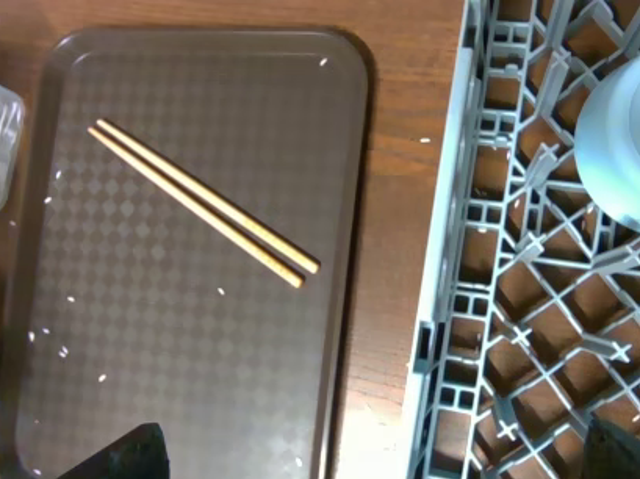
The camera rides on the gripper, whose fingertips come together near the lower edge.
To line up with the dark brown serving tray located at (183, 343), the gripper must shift left.
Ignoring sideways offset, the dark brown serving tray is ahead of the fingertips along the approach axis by 0.29 meters.
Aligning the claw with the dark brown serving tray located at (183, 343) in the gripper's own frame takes 0.16 meters to the left and 0.15 meters down.
